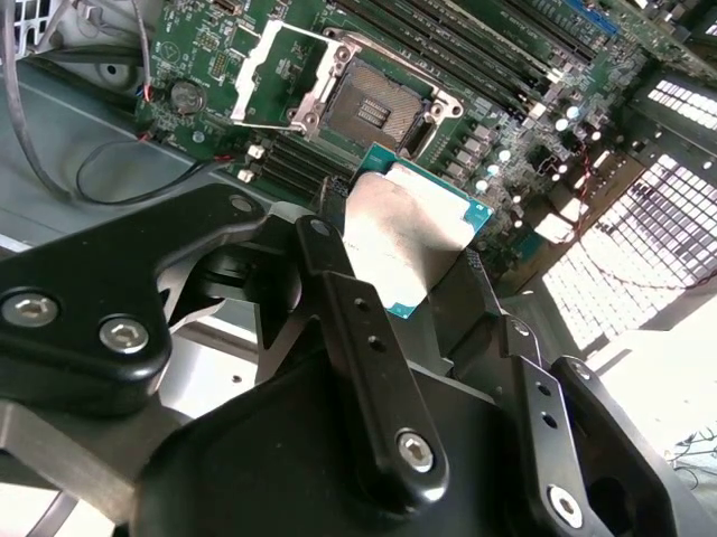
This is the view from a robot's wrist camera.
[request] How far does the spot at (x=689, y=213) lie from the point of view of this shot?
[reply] 0.239 m.
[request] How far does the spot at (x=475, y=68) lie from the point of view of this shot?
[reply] 0.277 m.
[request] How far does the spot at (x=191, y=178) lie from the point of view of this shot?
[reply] 0.298 m.
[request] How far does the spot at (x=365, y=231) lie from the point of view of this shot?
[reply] 0.144 m.
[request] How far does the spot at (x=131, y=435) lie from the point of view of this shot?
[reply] 0.061 m.
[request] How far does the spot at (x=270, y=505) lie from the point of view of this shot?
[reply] 0.055 m.
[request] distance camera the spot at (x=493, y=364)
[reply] 0.112 m.
